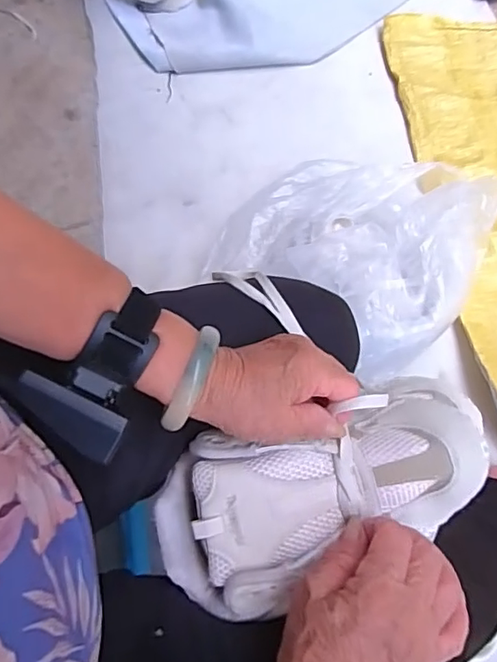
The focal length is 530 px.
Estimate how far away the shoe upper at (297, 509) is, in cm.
35.8
